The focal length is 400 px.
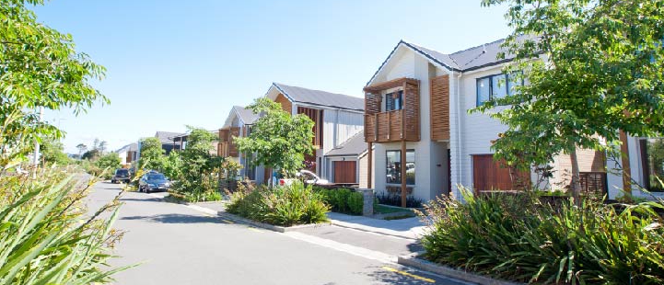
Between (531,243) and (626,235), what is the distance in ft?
4.16

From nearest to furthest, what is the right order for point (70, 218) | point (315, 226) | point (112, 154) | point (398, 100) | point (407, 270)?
point (70, 218), point (407, 270), point (315, 226), point (398, 100), point (112, 154)

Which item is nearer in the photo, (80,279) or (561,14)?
(80,279)

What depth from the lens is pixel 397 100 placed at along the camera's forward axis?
20.2 meters

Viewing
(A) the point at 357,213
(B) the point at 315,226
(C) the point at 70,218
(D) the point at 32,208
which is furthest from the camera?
(A) the point at 357,213

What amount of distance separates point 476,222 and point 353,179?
17431 millimetres

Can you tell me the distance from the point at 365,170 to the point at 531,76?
17338 millimetres

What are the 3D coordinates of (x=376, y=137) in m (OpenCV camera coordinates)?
(2.20, -0.25, 19.99)

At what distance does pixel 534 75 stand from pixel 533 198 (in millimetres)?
2437

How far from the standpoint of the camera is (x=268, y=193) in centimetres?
1502

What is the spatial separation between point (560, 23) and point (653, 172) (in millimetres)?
7754

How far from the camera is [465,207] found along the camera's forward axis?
8239 mm

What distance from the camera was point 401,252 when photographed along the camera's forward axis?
31.4 feet

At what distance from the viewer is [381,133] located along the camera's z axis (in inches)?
779

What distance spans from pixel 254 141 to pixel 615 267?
12485 mm

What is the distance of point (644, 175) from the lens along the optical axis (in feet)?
39.5

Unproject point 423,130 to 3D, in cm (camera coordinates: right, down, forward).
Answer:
(428, -58, 1886)

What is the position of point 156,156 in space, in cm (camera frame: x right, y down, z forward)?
(-1885, 153, 4272)

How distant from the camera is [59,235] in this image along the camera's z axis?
12.8ft

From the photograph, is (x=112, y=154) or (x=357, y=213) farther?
(x=112, y=154)

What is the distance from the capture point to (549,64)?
816 centimetres

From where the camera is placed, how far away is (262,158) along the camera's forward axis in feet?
52.7

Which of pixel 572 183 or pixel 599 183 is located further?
pixel 599 183
